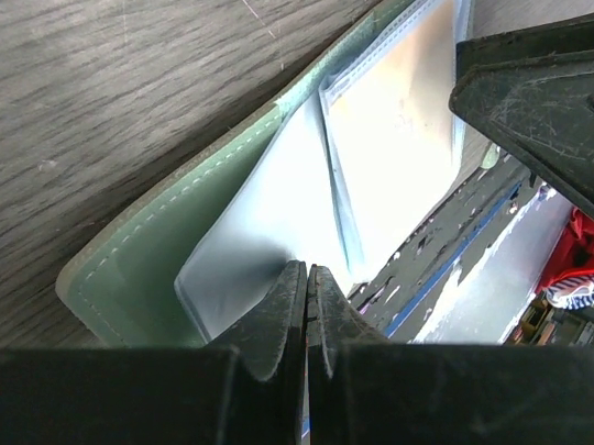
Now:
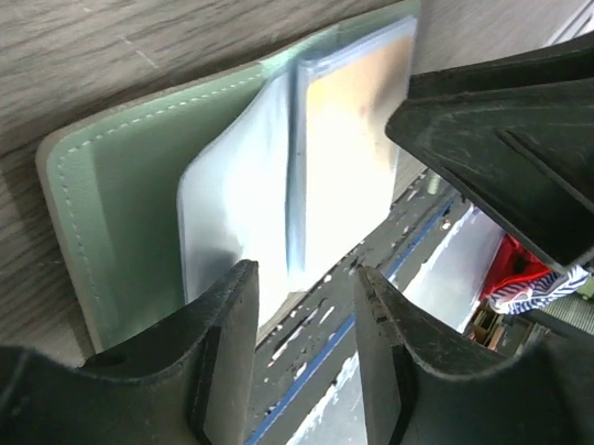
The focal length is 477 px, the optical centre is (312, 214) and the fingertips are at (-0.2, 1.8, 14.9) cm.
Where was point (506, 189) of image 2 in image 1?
out of view
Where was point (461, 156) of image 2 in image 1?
[544, 134]
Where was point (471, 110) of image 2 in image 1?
[562, 74]
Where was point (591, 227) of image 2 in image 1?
out of view
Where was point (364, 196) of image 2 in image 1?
[424, 172]
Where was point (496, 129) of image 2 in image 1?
[592, 98]
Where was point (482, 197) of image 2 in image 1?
[568, 182]
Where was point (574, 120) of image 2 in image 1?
out of view
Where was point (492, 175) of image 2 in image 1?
[582, 157]
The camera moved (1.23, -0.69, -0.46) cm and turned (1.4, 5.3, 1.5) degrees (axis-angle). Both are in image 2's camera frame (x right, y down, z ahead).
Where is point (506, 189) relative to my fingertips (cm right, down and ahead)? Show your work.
In image 1: out of view, so can't triangulate
Estimated depth ~ 16.6 cm
Right of the camera = (x - centre x) * depth / focal length = (506 - 312) * 16.6 / 477 = 6.8 cm
Down from the camera = (y - centre y) * depth / focal length = (189 - 214) * 16.6 / 477 = -0.9 cm
From the fingertips = (right, down, depth) - fingertips = (6.8, -0.9, 16.6) - (-0.2, 1.8, 14.9) = (7.0, -2.7, 1.7) cm
Between the fingers? no
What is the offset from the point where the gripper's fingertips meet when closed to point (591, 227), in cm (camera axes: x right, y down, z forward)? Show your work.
In image 1: out of view, so can't triangulate
Estimated depth ~ 15.8 cm
Right of the camera = (x - centre x) * depth / focal length = (591 - 312) * 15.8 / 477 = 9.2 cm
Down from the camera = (y - centre y) * depth / focal length = (227 - 214) * 15.8 / 477 = 0.4 cm
From the fingertips = (right, down, depth) - fingertips = (9.2, 0.4, 15.8) - (-0.2, 1.8, 14.9) = (9.4, -1.4, 0.9) cm
Between the fingers? no
